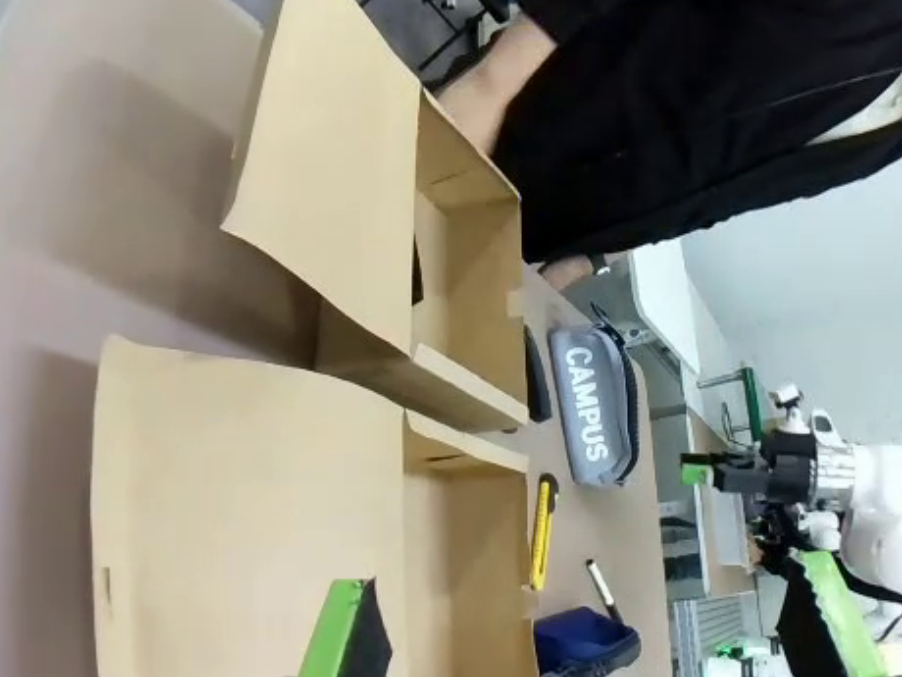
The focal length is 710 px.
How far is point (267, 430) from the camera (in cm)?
33.9
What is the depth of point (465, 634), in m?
0.586
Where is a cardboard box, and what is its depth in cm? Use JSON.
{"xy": [355, 173], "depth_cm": 41.5}
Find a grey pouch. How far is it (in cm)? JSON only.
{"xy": [591, 360], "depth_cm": 94.6}
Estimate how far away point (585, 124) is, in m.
0.806
